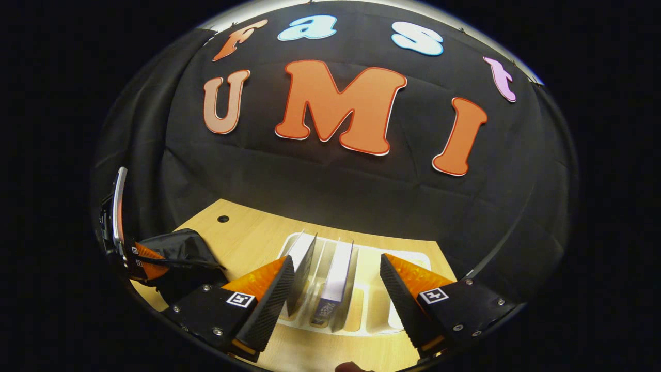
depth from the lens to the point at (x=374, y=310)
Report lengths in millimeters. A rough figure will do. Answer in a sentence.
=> As far as I can tell, the point at (x=374, y=310) is 296 mm from the camera.
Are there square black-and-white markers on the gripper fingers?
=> Yes, each finger has a small square black-and-white marker on it.
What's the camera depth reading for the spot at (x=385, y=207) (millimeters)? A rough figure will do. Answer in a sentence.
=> The camera sees the spot at (x=385, y=207) at a depth of 575 mm.
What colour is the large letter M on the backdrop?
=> The large letter M is orange.
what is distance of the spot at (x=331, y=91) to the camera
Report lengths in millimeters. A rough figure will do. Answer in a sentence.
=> Seen from the camera, the spot at (x=331, y=91) lies at a depth of 382 mm.
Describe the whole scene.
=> A wide, round fisheye view shows two gripper fingers reaching over a light wooden table, with a pale compartmented holder and thin upright items between them. Behind the table hangs a dark cloth with large cut-out letters spelling "Fast UMI".
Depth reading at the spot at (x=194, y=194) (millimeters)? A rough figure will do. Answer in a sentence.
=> From the viewpoint of this photo, the spot at (x=194, y=194) is 748 mm away.
